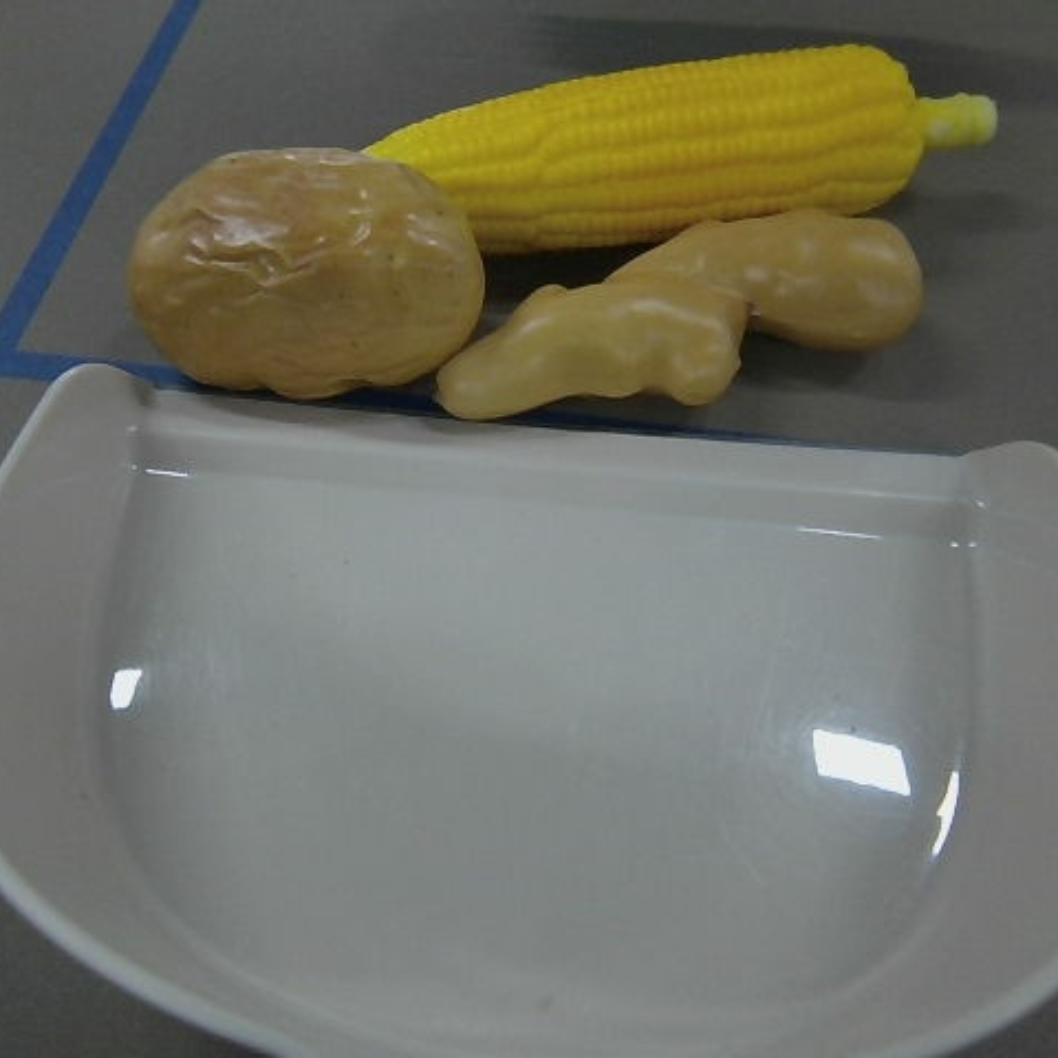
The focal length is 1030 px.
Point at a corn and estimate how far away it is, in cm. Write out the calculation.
Pixel: (605, 159)
Edges: (672, 66), (693, 221)
Size in the image = √((693 − 672)² + (221 − 66)²) = 156 px
Real size ≈ 4.3 cm
Depth = focal length × real size / size in the image = 1030 × 4.3 / 156 = 28.4 cm
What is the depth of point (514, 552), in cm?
24.9
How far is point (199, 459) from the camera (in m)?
0.264
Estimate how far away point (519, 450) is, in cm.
26.3
